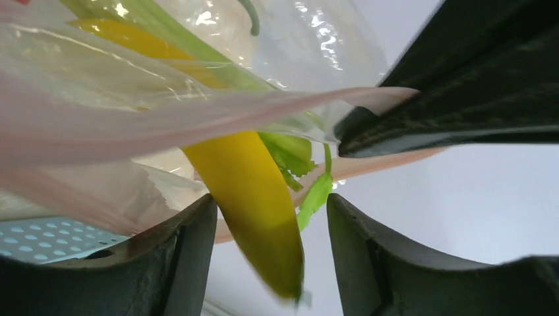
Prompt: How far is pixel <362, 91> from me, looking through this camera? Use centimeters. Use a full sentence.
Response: Along the camera's viewing axis, pixel <362, 91> is 8.5cm out.

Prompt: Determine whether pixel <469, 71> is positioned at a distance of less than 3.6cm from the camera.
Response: No

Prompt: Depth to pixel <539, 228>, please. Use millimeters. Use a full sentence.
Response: Relative to the camera, pixel <539, 228> sits at a depth of 449mm.

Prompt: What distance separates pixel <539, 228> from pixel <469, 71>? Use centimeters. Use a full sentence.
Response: The segment joining pixel <539, 228> and pixel <469, 71> has a length of 55.2cm.

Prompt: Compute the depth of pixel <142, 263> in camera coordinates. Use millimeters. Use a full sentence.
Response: The estimated depth of pixel <142, 263> from the camera is 67mm.

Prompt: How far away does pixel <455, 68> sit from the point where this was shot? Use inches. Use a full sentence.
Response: The z-distance from the camera to pixel <455, 68> is 2.6in.

